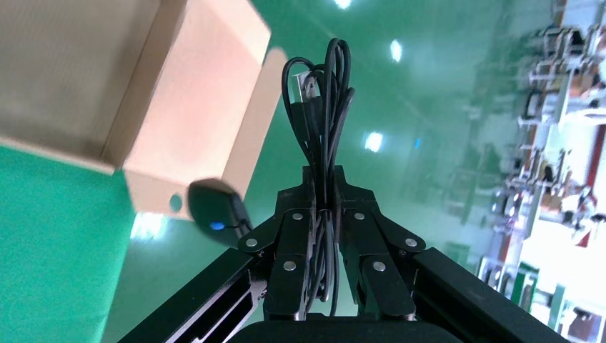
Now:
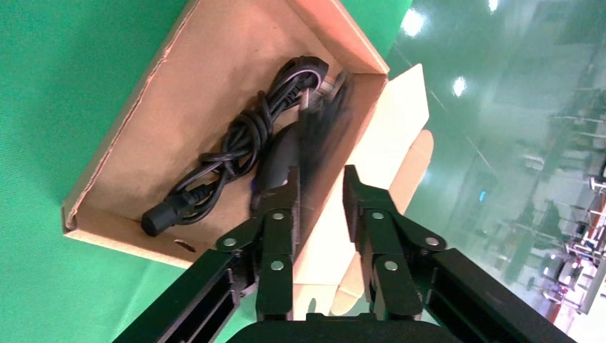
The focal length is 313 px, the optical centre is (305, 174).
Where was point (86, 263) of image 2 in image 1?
out of view
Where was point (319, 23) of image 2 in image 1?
out of view
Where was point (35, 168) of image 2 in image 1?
out of view
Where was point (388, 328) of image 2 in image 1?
on the gripper
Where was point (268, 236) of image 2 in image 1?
on the gripper
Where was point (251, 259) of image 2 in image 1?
on the gripper
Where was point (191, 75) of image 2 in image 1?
out of view
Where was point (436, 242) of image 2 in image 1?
on the gripper
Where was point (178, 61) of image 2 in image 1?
out of view
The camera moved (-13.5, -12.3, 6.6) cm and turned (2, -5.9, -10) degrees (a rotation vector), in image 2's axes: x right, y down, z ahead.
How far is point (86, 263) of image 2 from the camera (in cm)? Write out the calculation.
Match in image 1: out of view, so can't triangulate
Depth by eye ≈ 22.9 cm
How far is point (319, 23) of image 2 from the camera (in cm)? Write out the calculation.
Match in image 1: out of view, so can't triangulate
Depth by eye ≈ 27.0 cm
